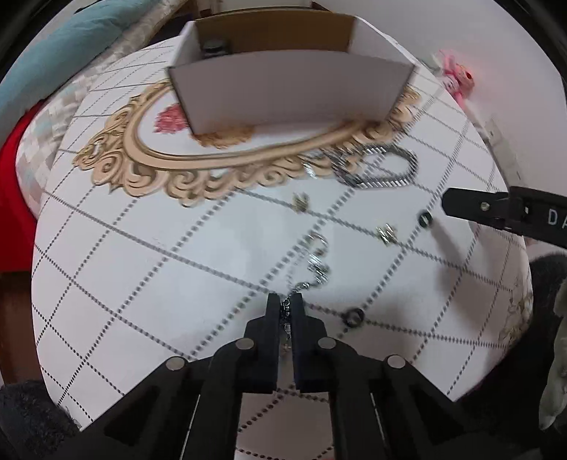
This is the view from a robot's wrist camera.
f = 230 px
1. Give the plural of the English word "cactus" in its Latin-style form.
Cacti
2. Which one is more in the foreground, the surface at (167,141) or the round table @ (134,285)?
the round table @ (134,285)
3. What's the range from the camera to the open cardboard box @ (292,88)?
around 13.8 centimetres
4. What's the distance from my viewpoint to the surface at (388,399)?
around 4.9 centimetres
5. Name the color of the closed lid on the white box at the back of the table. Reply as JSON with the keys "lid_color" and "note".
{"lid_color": null, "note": "The box has no closed lid; it is open at the top."}
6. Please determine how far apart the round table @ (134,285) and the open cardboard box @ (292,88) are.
around 17.7 centimetres
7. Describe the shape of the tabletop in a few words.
Rounded, roughly oval
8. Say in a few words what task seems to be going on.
Picking up small jewelry pieces
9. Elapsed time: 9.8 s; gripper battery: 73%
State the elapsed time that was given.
The elapsed time is 9.8 s.
